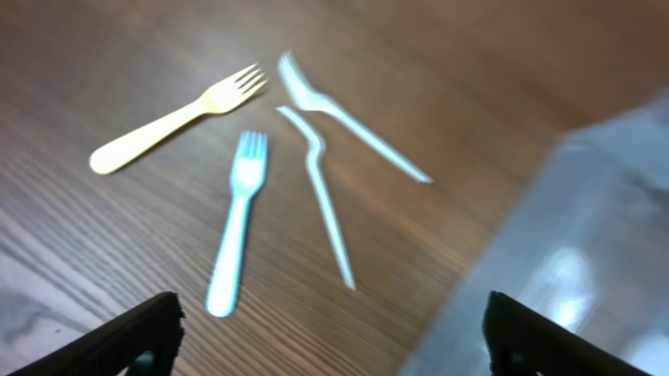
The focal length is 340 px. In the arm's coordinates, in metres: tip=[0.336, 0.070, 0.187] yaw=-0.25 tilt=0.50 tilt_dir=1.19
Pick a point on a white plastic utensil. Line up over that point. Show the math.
White plastic utensil: at (315, 140)
Going straight down, the gripper lands at: (317, 236)
Error right in the picture ≈ -0.002 m
Error up in the picture ≈ 0.085 m
Picture right, in the arm's axes = (cos(yaw), sin(yaw)) = (cos(-0.25), sin(-0.25)) = (0.969, -0.247)
Picture up, in the arm's axes = (-sin(yaw), cos(yaw)) = (0.247, 0.969)
Move = error right × picture right + error up × picture up = -0.002 × (0.969, -0.247) + 0.085 × (0.247, 0.969) = (0.019, 0.083) m
New position = tip + move = (0.336, 0.070) + (0.019, 0.083) = (0.355, 0.153) m
Length of the move = √(0.019² + 0.083²) = 0.085 m
Lined up already (within 0.02 m)? 0.085 ≥ 0.02, so no
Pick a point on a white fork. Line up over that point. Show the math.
White fork: at (249, 165)
Going straight down, the gripper lands at: (317, 236)
Error right in the picture ≈ -0.059 m
Error up in the picture ≈ 0.062 m
Picture right, in the arm's axes = (cos(yaw), sin(yaw)) = (cos(-0.25), sin(-0.25)) = (0.969, -0.247)
Picture up, in the arm's axes = (-sin(yaw), cos(yaw)) = (0.247, 0.969)
Move = error right × picture right + error up × picture up = -0.059 × (0.969, -0.247) + 0.062 × (0.247, 0.969) = (-0.042, 0.075) m
New position = tip + move = (0.336, 0.070) + (-0.042, 0.075) = (0.294, 0.145) m
Length of the move = √((-0.042)² + 0.075²) = 0.086 m
Lined up already (within 0.02 m)? 0.086 ≥ 0.02, so no
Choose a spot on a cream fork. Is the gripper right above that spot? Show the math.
Cream fork: at (233, 90)
Going straight down, the gripper lands at: (317, 236)
Error right in the picture ≈ -0.074 m
Error up in the picture ≈ 0.128 m
Picture right, in the arm's axes = (cos(yaw), sin(yaw)) = (cos(-0.25), sin(-0.25)) = (0.969, -0.247)
Picture up, in the arm's axes = (-sin(yaw), cos(yaw)) = (0.247, 0.969)
Move = error right × picture right + error up × picture up = -0.074 × (0.969, -0.247) + 0.128 × (0.247, 0.969) = (-0.040, 0.142) m
New position = tip + move = (0.336, 0.070) + (-0.040, 0.142) = (0.296, 0.212) m
Length of the move = √((-0.040)² + 0.142²) = 0.148 m
Lined up (within 0.02 m)? 0.148 ≥ 0.02, so no
